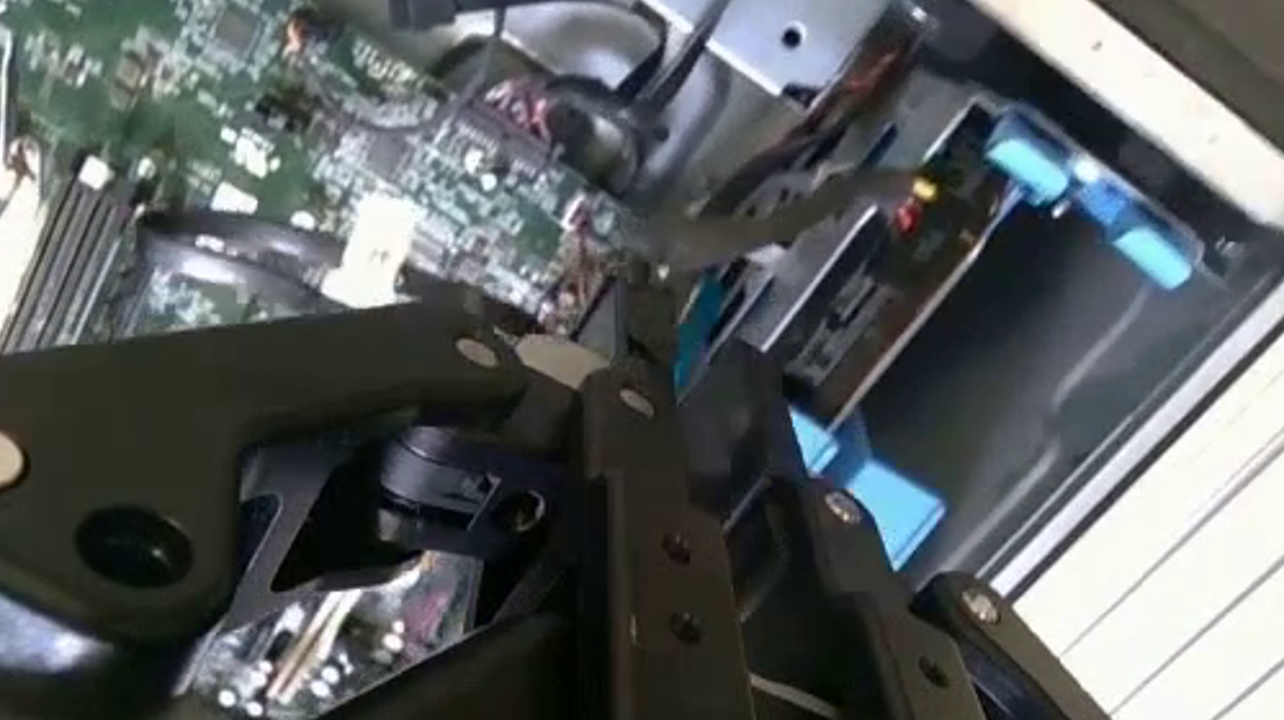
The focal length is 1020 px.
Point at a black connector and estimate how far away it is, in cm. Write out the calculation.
Location: (423, 6)
Edge pixels: (389, 5), (459, 5)
Apparent span = 459 - 389 = 70 px
Real span ≈ 1.9 cm
Distance from the camera = focal length * real span / apparent span = 1020 * 1.9 / 70 = 27.7 cm
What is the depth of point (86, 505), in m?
0.07
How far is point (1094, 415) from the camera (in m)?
0.23
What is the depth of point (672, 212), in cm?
35.0
